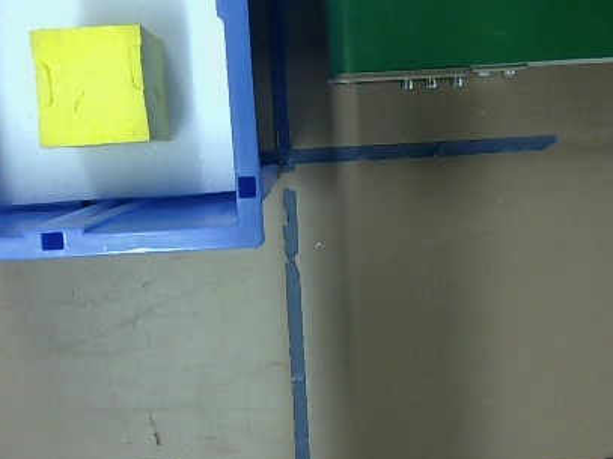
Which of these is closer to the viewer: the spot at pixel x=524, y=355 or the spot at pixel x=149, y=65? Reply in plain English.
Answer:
The spot at pixel x=149, y=65.
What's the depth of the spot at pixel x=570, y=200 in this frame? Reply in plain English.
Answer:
I'd say 0.470 m.
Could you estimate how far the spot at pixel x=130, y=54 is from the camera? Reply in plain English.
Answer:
0.391 m, roughly.
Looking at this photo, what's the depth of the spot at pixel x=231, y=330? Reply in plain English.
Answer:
It's about 0.488 m away.
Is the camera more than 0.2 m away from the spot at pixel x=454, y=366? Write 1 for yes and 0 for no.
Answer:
1
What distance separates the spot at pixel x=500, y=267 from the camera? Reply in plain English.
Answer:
0.477 m from the camera.
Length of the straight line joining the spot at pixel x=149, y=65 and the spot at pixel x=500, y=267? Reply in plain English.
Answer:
About 0.265 m, straight-line.
